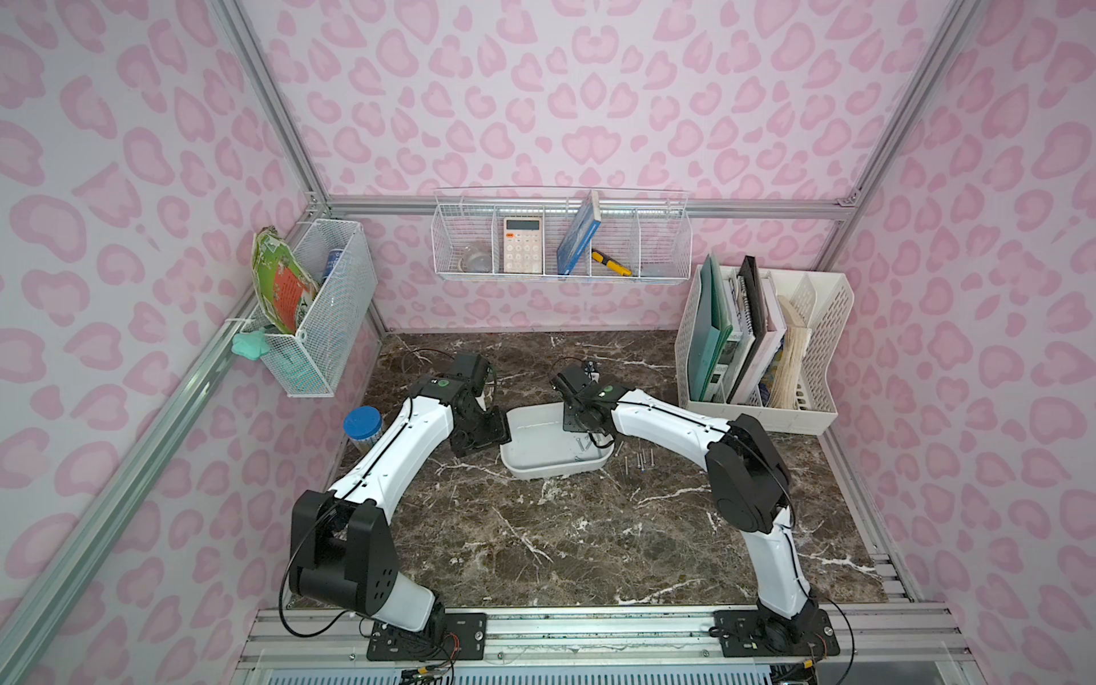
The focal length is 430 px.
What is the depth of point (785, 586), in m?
0.607
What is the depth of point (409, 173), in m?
0.930
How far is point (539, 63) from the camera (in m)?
0.787
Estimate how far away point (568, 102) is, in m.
0.835
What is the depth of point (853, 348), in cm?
102.7
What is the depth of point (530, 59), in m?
0.781
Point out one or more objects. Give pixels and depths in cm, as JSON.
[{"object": "pink white book", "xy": [773, 337], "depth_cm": 81.0}, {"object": "blue book", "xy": [577, 245], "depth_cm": 91.2}, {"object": "white orange calculator", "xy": [522, 236], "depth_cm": 96.7}, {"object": "green folder", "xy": [709, 335], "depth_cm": 81.6}, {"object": "yellow utility knife", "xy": [600, 256], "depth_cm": 100.1}, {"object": "clear round glass dish", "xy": [473, 261], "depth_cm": 95.5}]
